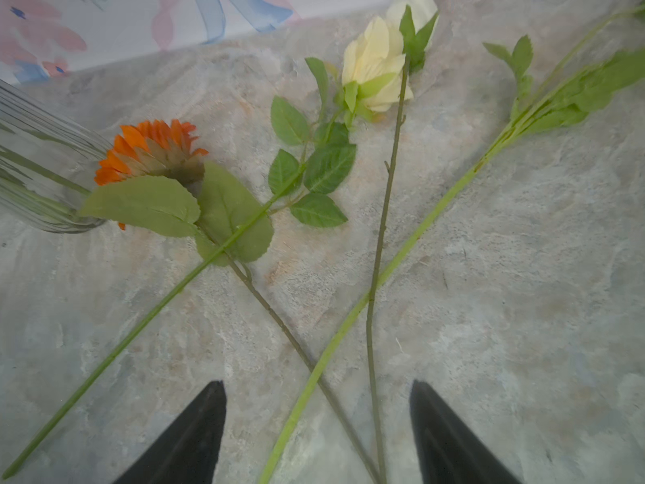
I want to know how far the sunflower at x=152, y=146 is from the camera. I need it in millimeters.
Its depth is about 235 millimeters.
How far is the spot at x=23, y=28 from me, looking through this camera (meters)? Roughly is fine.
Maybe 0.35 meters.
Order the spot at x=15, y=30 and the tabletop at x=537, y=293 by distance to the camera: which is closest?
Going with the tabletop at x=537, y=293.
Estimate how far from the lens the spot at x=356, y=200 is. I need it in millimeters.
It's 256 millimeters away.
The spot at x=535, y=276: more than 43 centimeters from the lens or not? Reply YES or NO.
NO
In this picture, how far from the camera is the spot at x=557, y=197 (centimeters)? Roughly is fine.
I'd say 23 centimeters.
